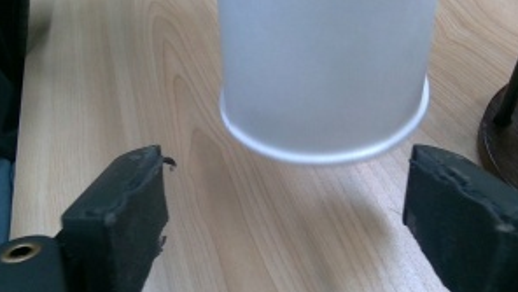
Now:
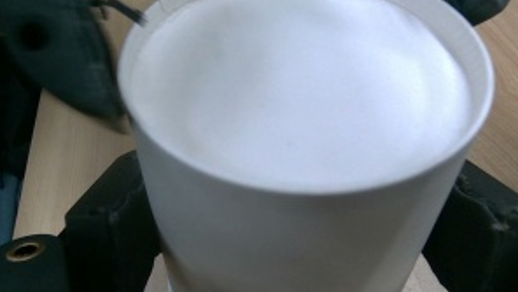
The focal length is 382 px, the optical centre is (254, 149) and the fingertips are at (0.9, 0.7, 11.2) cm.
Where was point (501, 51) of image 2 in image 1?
[441, 4]
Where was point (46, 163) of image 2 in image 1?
[35, 143]
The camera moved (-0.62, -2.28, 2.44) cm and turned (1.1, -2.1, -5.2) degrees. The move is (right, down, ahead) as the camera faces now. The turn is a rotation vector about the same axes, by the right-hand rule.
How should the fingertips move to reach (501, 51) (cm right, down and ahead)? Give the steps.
Same point in image 1: (441, 4)
Lens distortion: small
Without the rotation = (441, 4) rotated by (-1.1, 2.1, 5.2) degrees = (470, 28)
Shift in x = 470 - 501 = -31 px
Pixels from centre = 470 - 254 = 216 px
Depth = (focal length * move right - pixels from centre * move ahead) / shift = (382 * (-0.62) - 216 * 2.44) / (-31) = (-236.84 - 527.04) / (-31) = -763.88 / (-31) = 24.6 cm
Right of the camera ~ 16.1 cm
Down from the camera ~ -6.4 cm
Offset = (right, down, depth) - fingertips = (16.1, -6.4, 24.6) - (0.9, 0.7, 11.2) = (15.2, -7.1, 13.4) cm
Is that point where the fingertips would close? no
